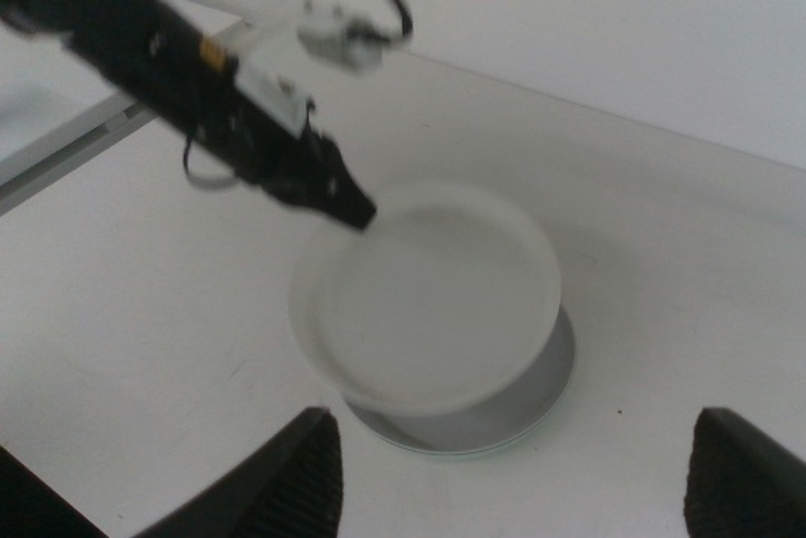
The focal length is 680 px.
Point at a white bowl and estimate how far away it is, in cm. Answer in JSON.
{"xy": [436, 302], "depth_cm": 49.2}
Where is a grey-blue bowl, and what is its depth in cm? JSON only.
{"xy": [549, 375], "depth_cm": 51.6}
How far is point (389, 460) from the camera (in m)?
0.49
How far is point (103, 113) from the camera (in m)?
0.82
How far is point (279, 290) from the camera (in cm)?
60.6
